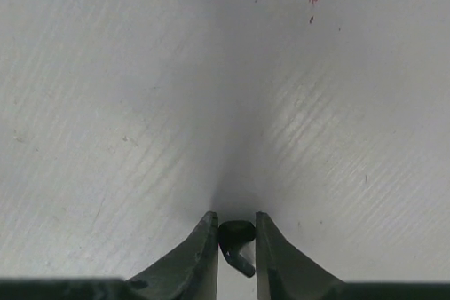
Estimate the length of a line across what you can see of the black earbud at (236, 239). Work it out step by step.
Actual size ≈ 2.2 cm
Edges: (236, 269), (237, 220)
Size in the image = √((237 − 236)² + (269 − 220)²) = 49 px
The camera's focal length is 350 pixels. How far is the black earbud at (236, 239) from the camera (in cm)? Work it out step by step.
Distance = focal length × actual size / size in the image = 350 × 2.2 / 49 = 15.7 cm
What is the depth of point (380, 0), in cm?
11.8
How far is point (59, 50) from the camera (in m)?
0.120
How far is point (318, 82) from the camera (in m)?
0.129
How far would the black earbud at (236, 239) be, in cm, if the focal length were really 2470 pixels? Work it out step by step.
Distance = focal length × actual size / size in the image = 2470 × 2.2 / 49 = 110.9 cm
